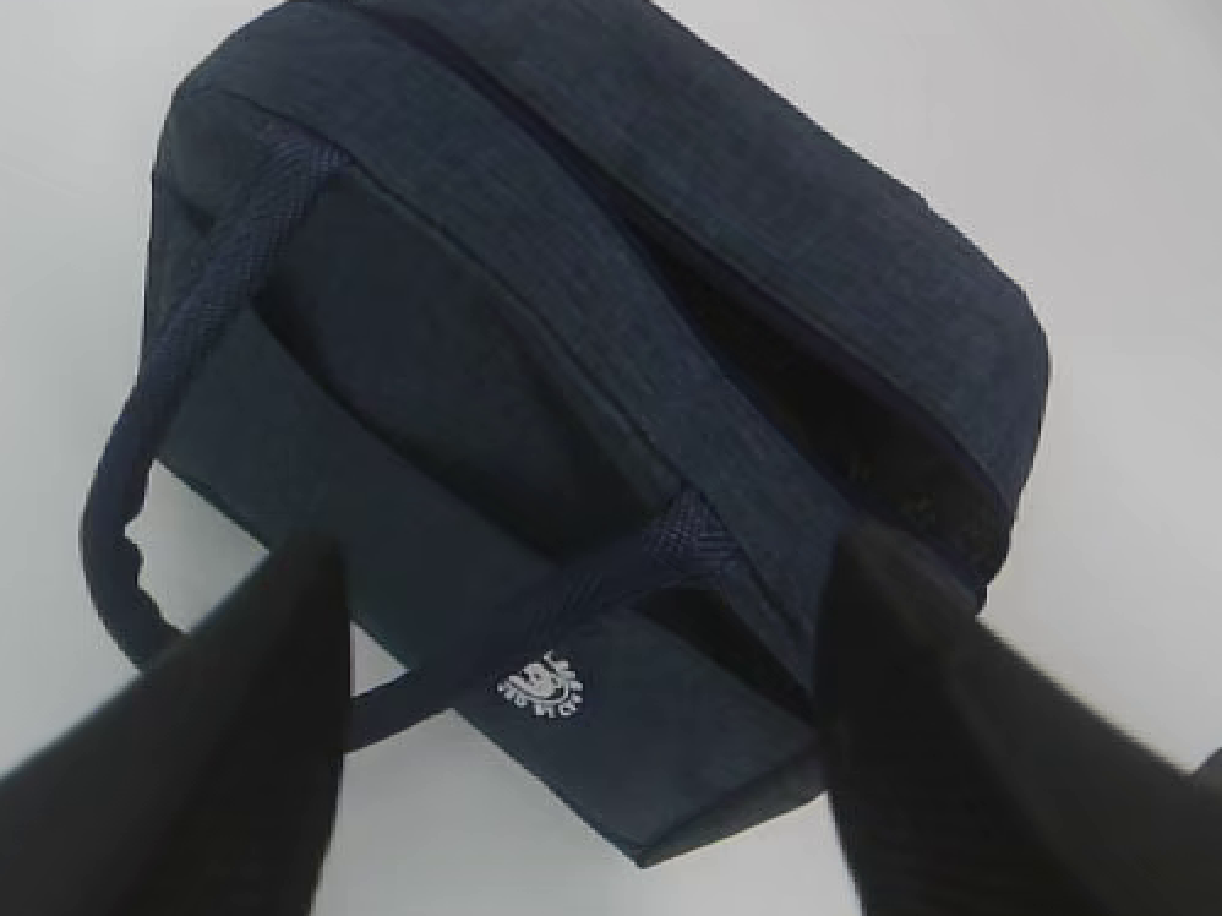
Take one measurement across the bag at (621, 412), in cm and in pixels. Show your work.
Physical span ≈ 22.8 cm
Opposite edges: (153, 225), (997, 562)
Span in the image = √((997 − 153)² + (562 − 225)²) = 909 px
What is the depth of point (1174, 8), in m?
0.634
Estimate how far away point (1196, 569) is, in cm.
46.7
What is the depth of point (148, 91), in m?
0.468
